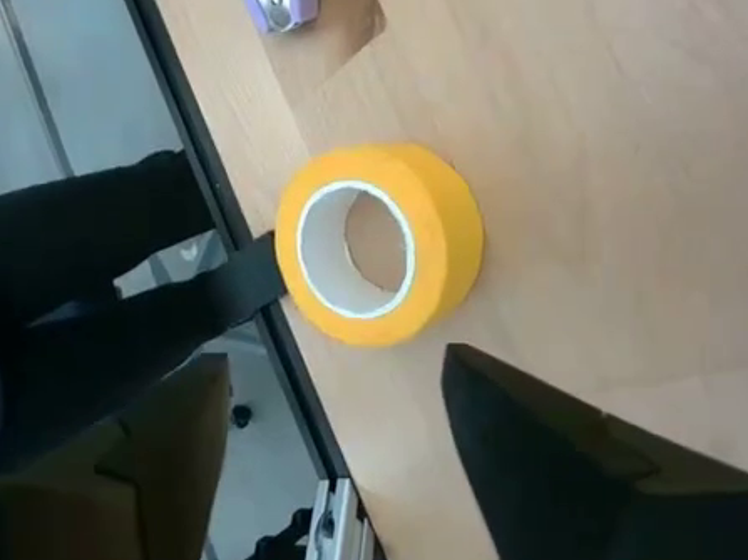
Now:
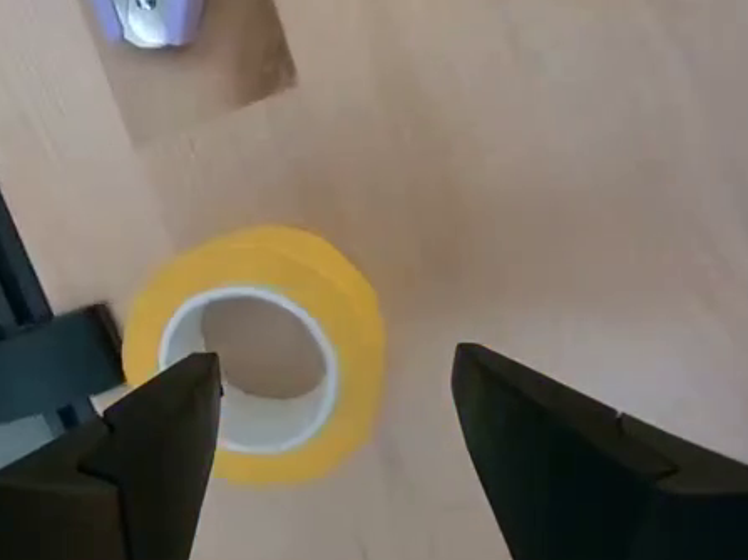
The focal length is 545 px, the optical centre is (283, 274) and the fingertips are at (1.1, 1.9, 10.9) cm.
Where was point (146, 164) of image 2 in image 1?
[299, 120]
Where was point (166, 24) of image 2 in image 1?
[291, 10]
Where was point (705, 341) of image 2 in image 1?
out of view
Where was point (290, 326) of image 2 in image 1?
[387, 217]
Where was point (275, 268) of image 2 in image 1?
[365, 162]
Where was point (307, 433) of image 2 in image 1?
[395, 302]
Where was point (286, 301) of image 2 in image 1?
[373, 188]
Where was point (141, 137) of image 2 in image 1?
[294, 101]
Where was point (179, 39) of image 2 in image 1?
[299, 16]
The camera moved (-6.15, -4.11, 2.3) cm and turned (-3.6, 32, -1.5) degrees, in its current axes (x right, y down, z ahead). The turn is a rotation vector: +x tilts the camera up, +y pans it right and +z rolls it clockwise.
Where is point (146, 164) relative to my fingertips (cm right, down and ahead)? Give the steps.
Match in image 1: (299, 120)
Lens distortion: small
Without the rotation = (299, 120) rotated by (3.6, -32, 1.5) degrees = (-34, 50)
Shift in x = -34 - 146 = -180 px
Pixels from centre = -34 - 283 = -317 px
Depth = (focal length × move right - pixels from centre × move ahead) / shift = (545 × (-6.15) - (-317) × 2.3) / (-180) = (-3351.75 - (-729.1)) / (-180) = -2622.65 / (-180) = 14.6 cm
Right of the camera = (x - centre x) × depth / focal length = (146 - 283) × 14.6 / 545 = -3.7 cm
Down from the camera = (y - centre y) × depth / focal length = (164 - 274) × 14.6 / 545 = -2.9 cm
From the fingertips = (right, down, depth) - fingertips = (-3.7, -2.9, 14.6) - (1.1, 1.9, 10.9) = (-4.8, -4.8, 3.7) cm
Between the fingers? no
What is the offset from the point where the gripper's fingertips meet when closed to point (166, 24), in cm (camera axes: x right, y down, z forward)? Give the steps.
Match in image 1: (291, 10)
Lens distortion: small
Without the rotation = (291, 10) rotated by (3.6, -32, 1.5) degrees = (-43, -88)
Shift in x = -43 - 166 = -209 px
Pixels from centre = -43 - 283 = -326 px
Depth = (focal length × move right - pixels from centre × move ahead) / shift = (545 × (-6.15) - (-326) × 2.3) / (-209) = (-3351.75 - (-749.8)) / (-209) = -2601.95 / (-209) = 12.4 cm
Right of the camera = (x - centre x) × depth / focal length = (166 - 283) × 12.4 / 545 = -2.7 cm
Down from the camera = (y - centre y) × depth / focal length = (24 - 274) × 12.4 / 545 = -5.7 cm
From the fingertips = (right, down, depth) - fingertips = (-2.7, -5.7, 12.4) - (1.1, 1.9, 10.9) = (-3.8, -7.6, 1.5) cm
Between the fingers? no
